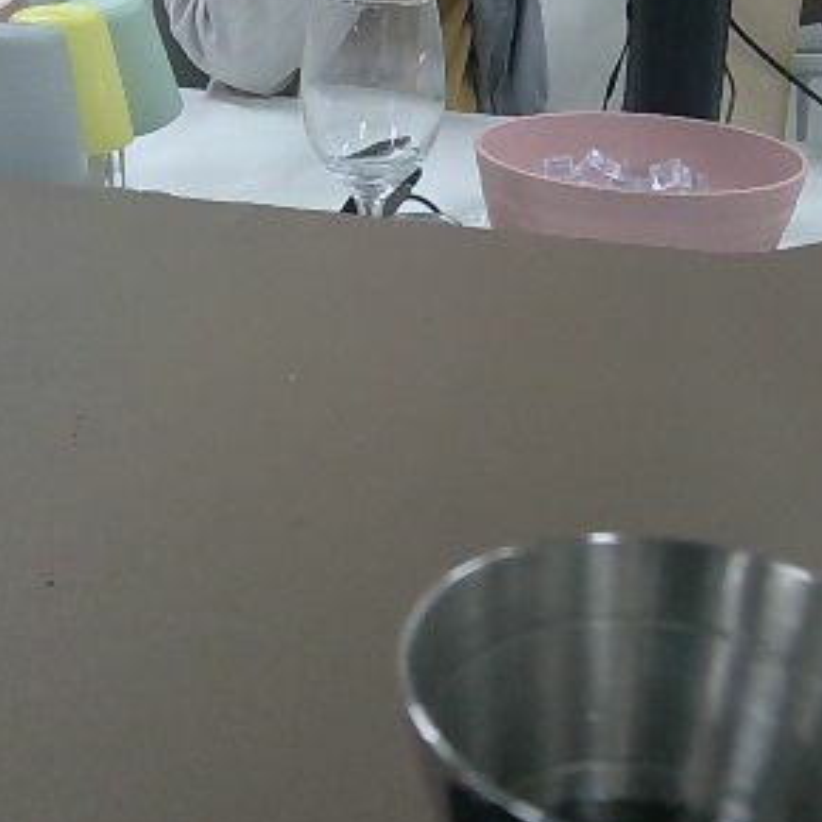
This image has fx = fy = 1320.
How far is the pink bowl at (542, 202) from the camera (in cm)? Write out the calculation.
Real span ≈ 17.7 cm
Edges: (478, 162), (797, 194)
Span in the image = √((797 - 478)² + (194 - 162)²) = 321 px
Depth = focal length · real span / span in the image = 1320 · 17.7 / 321 = 72.8 cm
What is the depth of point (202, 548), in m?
0.341
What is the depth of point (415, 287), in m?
0.527
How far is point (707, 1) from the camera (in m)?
0.915
